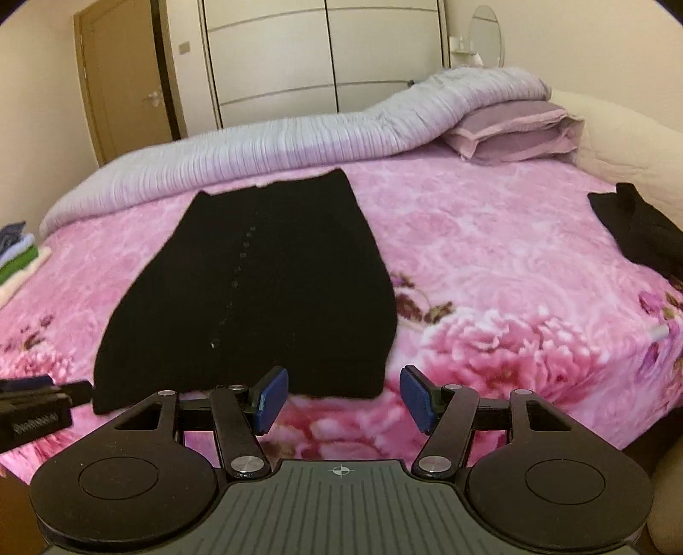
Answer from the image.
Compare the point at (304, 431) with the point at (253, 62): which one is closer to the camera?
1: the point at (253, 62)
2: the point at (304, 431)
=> 2
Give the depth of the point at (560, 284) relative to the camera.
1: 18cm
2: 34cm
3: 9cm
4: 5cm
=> 2
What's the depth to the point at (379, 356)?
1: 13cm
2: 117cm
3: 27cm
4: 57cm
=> 3
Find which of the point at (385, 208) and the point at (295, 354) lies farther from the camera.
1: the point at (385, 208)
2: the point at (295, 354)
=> 1
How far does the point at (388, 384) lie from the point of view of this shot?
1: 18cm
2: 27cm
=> 2
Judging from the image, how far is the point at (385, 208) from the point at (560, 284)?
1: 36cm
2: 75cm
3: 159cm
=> 1
